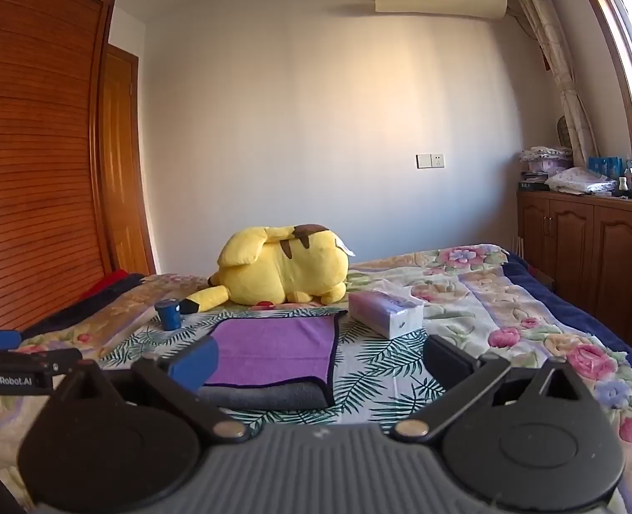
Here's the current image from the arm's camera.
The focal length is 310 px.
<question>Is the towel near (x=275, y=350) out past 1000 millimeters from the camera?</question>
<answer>no</answer>
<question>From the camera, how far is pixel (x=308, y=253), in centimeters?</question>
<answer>about 86.1 centimeters</answer>
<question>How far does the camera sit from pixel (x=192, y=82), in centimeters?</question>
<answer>about 177.8 centimeters</answer>
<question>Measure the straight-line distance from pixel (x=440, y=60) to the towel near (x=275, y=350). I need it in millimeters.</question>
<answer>about 1929 millimeters</answer>
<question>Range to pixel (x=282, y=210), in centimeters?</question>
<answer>about 189.7 centimeters</answer>
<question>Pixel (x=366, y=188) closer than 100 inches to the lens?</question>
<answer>yes</answer>
